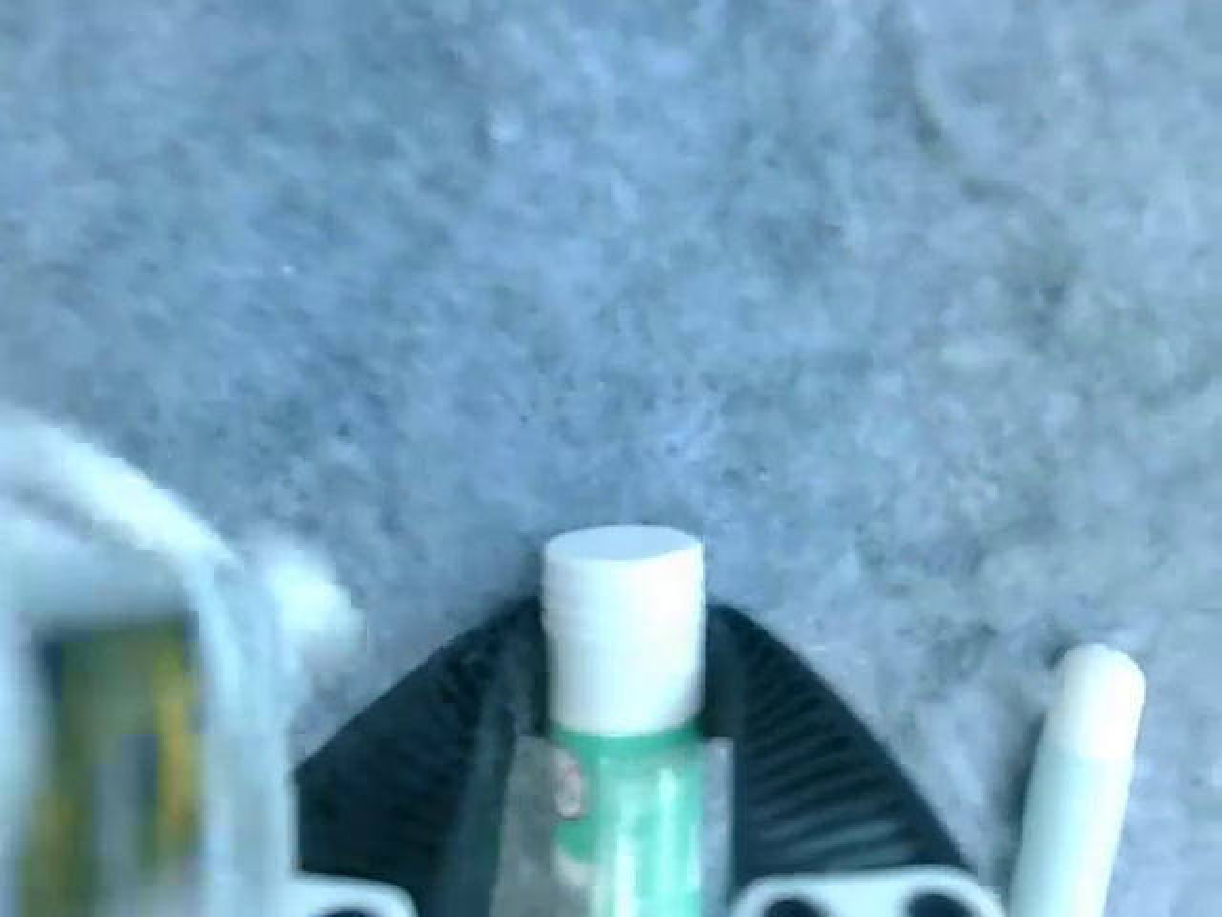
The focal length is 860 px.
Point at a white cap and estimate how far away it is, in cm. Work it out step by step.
Position in the image: (1100, 698)
Edge pixels: (1085, 755), (1111, 651)
Size in the image = sqrt((1111 - 1085)**2 + (755 - 651)**2) = 107 px
Actual size ~ 1.5 cm
Distance from the camera = focal length * actual size / size in the image = 860 * 1.5 / 107 = 12.1 cm
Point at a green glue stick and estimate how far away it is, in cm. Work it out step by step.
Position in the image: (621, 583)
Edge pixels: (552, 721), (694, 721)
Size in the image = 694 - 552 = 142 px
Actual size ~ 1.8 cm
Distance from the camera = focal length * actual size / size in the image = 860 * 1.8 / 142 = 10.9 cm
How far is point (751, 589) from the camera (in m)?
0.120
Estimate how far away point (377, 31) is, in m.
0.103
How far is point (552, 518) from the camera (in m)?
0.116
